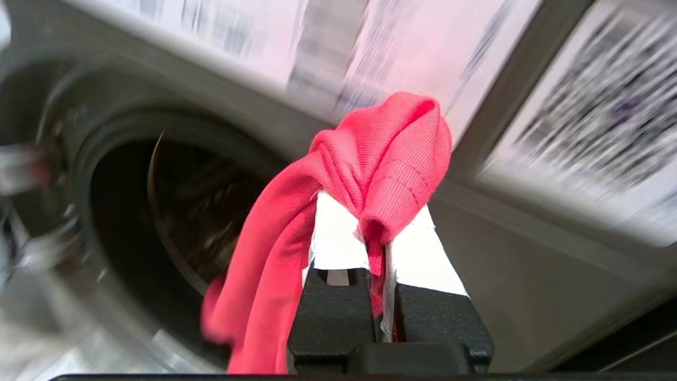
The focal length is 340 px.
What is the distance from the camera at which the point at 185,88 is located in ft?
1.09

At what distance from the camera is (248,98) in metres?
0.32

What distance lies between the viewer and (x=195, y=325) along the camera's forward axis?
57.1 cm

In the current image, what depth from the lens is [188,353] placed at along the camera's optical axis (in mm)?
572

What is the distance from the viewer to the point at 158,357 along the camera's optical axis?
58.8 cm

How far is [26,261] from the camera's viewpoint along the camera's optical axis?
45.0cm

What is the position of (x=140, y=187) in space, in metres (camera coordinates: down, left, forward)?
(-0.007, 0.295, 0.505)

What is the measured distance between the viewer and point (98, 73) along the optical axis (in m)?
0.34

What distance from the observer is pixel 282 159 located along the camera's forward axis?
13.49 inches

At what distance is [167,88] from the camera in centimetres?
33.6
